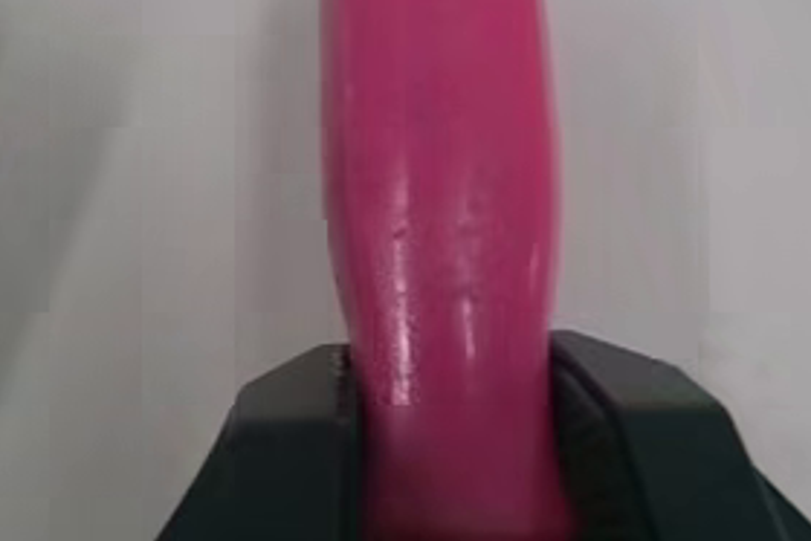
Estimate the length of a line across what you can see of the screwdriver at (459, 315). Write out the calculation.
True size ≈ 1.7 cm
Opposite edges: (349, 320), (548, 311)
Size in pixels = √((548 - 349)² + (320 - 311)²) = 199 px
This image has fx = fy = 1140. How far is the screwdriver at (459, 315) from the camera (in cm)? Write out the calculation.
Distance = focal length × true size / size in pixels = 1140 × 1.7 / 199 = 9.7 cm
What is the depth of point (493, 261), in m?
0.093
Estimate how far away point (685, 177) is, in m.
0.163
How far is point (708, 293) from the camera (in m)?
0.155
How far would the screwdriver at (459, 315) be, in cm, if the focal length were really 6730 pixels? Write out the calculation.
Distance = focal length × true size / size in pixels = 6730 × 1.7 / 199 = 57.5 cm
